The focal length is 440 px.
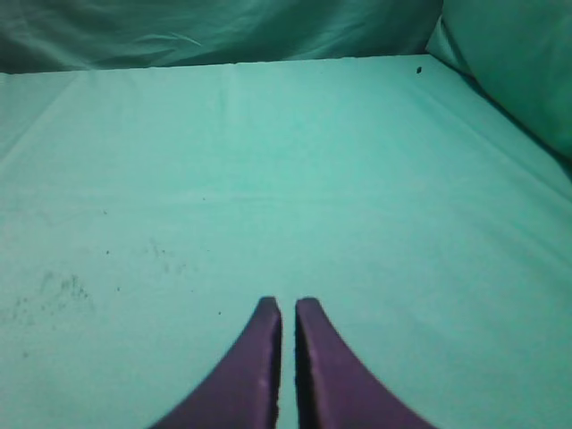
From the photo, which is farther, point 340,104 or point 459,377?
point 340,104

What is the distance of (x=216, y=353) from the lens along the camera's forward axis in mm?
274

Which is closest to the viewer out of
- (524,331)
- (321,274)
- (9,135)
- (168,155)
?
(524,331)

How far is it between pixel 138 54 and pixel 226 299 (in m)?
0.55

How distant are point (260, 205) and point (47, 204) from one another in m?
0.20

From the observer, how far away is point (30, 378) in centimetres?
26.6

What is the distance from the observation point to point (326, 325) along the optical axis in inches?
3.84

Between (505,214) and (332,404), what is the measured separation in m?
0.35

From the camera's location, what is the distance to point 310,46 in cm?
71.3

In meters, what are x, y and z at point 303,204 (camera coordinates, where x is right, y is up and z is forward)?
(0.014, -0.005, 0.394)

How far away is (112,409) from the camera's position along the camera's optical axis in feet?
0.81

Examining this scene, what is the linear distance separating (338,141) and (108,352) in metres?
0.31

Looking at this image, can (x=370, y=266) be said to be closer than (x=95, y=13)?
Yes

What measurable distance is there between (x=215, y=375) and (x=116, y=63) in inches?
29.51

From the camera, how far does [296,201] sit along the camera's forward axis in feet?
1.30

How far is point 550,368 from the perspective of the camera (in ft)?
0.85

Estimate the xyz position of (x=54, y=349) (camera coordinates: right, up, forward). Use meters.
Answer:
(-0.149, -0.096, 0.282)

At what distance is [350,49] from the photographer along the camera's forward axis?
71.6 centimetres

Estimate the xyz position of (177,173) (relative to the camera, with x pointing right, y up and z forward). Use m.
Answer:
(-0.112, 0.025, 0.443)

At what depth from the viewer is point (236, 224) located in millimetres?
375

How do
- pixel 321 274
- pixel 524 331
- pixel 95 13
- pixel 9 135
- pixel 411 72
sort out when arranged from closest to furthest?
pixel 524 331 < pixel 321 274 < pixel 9 135 < pixel 411 72 < pixel 95 13

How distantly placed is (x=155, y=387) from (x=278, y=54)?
0.58 meters

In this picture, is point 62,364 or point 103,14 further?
point 103,14
